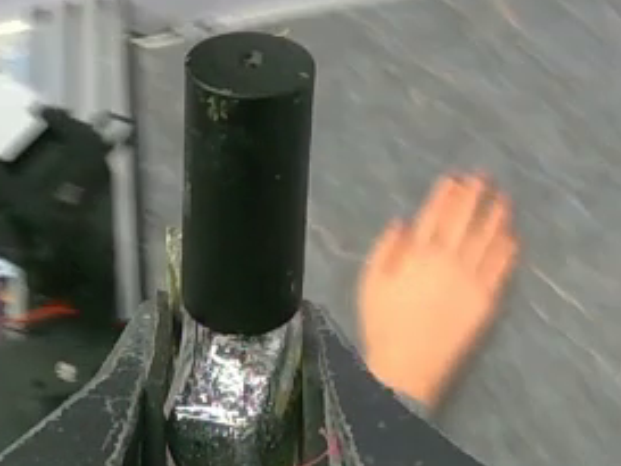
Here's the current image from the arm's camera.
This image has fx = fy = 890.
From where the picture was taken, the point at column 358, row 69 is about 74.6 centimetres away.
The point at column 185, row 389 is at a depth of 11.2 centimetres.
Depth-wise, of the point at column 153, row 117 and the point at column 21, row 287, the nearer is the point at column 21, row 287.
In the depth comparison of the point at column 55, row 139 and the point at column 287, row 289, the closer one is the point at column 287, row 289.
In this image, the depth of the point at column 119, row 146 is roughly 70.4 centimetres.
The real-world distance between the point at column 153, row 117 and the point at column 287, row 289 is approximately 64.3 centimetres.
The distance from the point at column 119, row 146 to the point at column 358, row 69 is 20.9 centimetres.
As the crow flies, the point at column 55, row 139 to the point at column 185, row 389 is 43.7 centimetres.
